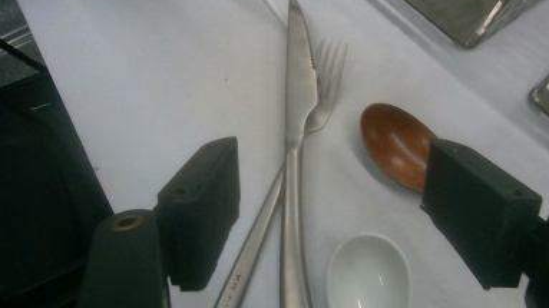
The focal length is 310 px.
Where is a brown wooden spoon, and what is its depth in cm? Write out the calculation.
Pixel: (397, 136)
Endpoints: (383, 170), (411, 115)
Span in pixels = sqrt((411 - 383)^2 + (170 - 115)^2) = 62 px
True span: about 3.9 cm
Distance from the camera = focal length * true span / span in pixels = 310 * 3.9 / 62 = 19.5 cm
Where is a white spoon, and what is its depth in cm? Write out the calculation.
Pixel: (367, 272)
Endpoints: (328, 270), (407, 270)
Span in pixels = 407 - 328 = 79 px
True span: about 3.9 cm
Distance from the camera = focal length * true span / span in pixels = 310 * 3.9 / 79 = 15.3 cm
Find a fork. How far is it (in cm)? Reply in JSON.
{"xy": [327, 73], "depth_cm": 22.6}
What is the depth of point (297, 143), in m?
0.189
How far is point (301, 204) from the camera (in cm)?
18.2
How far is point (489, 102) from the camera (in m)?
0.216
